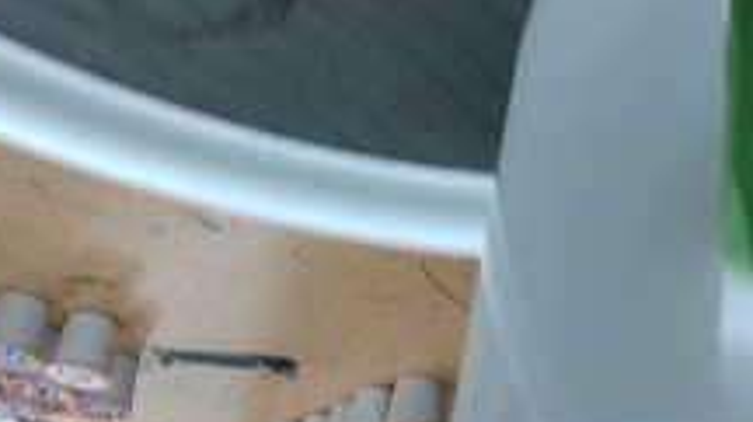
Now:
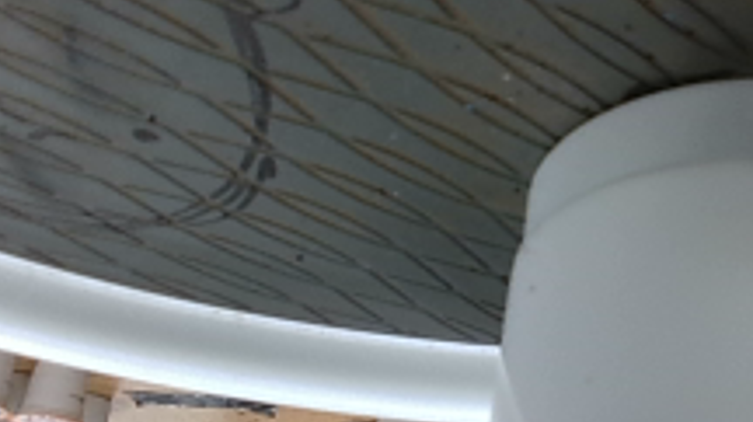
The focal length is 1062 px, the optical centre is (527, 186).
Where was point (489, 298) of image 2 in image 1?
[501, 117]
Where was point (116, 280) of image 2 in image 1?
[167, 99]
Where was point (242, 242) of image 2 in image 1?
[281, 53]
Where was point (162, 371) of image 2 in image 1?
[206, 187]
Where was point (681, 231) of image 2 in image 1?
out of view
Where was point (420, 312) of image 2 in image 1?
[438, 135]
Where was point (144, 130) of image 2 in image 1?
out of view
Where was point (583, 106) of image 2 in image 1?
out of view
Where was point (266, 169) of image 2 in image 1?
out of view
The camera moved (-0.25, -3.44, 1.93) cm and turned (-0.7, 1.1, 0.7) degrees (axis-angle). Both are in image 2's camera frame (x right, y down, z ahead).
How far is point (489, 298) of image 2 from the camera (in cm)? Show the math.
Match in image 1: (501, 117)
Lens distortion: small
With the camera's turn undone = (501, 117) rotated by (0.7, -1.1, -0.7) degrees = (480, 104)
Parallax in y = 104 - 298 = -194 px
Pixels from centre = 104 - 186 = -82 px
Depth = (focal length × move down - pixels from centre × move ahead) / parallax = (1062 × (-3.44) - (-82) × 1.93) / (-194) = (-3653.28 - (-158.26)) / (-194) = -3495.02 / (-194) = 18.0 cm
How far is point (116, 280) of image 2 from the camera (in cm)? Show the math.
Match in image 1: (167, 99)
Lens distortion: small
With the camera's turn undone = (167, 99) rotated by (0.7, -1.1, -0.7) degrees = (143, 90)
Parallax in y = 90 - 280 = -190 px
Pixels from centre = 90 - 186 = -96 px
Depth = (focal length × move down - pixels from centre × move ahead) / parallax = (1062 × (-3.44) - (-96) × 1.93) / (-190) = (-3653.28 - (-185.28)) / (-190) = -3468 / (-190) = 18.3 cm
